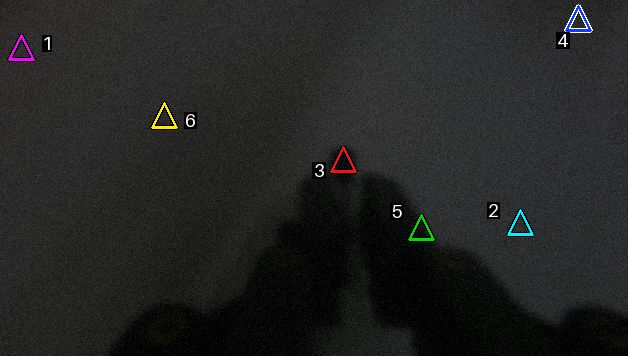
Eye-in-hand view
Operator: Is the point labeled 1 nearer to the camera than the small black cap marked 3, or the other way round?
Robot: The small black cap marked 3
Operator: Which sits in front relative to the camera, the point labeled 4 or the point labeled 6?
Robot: The point labeled 6
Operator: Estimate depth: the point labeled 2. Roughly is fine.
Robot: 5in
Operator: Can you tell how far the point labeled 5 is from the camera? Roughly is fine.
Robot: 3in
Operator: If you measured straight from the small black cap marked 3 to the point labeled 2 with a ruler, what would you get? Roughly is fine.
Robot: 3in
